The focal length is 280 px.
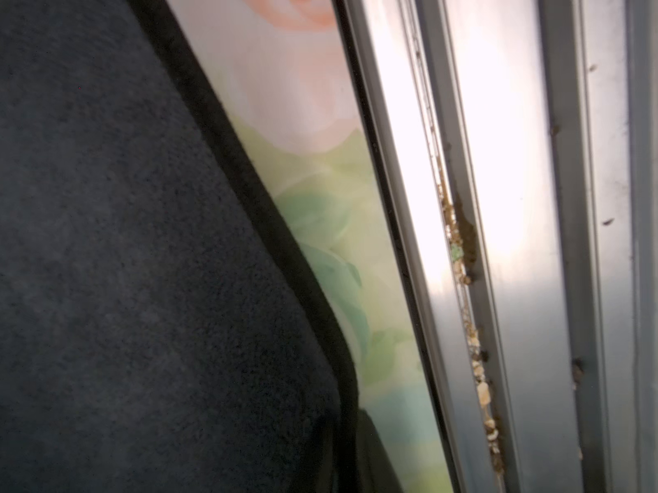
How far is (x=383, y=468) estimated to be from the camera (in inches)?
2.55

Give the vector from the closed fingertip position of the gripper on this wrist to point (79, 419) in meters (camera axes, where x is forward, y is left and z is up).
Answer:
(0.001, 0.088, 0.001)

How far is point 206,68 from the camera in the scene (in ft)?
0.247

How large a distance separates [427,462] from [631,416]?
69mm

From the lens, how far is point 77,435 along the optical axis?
0.095 meters

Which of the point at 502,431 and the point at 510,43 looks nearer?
the point at 510,43

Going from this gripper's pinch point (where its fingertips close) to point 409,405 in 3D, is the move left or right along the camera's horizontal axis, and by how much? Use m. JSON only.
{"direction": "right", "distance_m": 0.021}

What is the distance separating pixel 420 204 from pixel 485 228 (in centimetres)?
2.0

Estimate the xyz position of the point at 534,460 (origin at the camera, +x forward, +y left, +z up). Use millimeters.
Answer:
(90, -73, -71)

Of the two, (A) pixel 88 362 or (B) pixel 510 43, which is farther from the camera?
(A) pixel 88 362

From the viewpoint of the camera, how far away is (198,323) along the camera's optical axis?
85mm

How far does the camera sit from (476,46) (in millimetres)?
69

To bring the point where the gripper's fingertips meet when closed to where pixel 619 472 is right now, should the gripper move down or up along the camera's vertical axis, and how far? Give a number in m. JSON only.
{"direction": "down", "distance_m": 0.021}

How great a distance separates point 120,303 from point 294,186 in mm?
62

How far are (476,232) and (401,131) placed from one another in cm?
3.5

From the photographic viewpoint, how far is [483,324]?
8.3cm

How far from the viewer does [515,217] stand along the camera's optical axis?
0.250 ft

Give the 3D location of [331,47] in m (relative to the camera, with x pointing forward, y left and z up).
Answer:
(0.071, -0.001, 0.047)

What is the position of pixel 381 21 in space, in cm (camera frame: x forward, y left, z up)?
(6.9, -1.3, 5.2)

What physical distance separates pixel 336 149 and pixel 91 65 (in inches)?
2.64

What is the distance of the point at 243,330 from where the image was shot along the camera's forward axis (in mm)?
84

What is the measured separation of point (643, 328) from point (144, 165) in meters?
0.153

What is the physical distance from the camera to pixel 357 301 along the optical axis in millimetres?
84

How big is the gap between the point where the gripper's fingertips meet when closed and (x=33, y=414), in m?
0.103
